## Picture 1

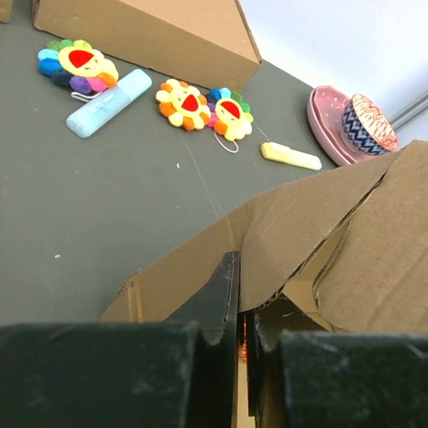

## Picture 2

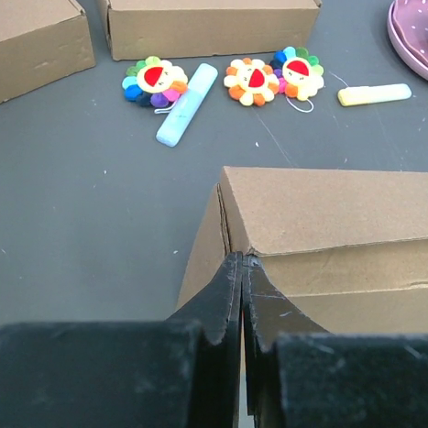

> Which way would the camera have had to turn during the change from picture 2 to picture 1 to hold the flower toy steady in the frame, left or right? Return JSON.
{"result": "left"}
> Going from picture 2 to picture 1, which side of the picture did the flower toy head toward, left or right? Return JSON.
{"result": "left"}
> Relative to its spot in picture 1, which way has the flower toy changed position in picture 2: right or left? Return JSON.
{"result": "right"}
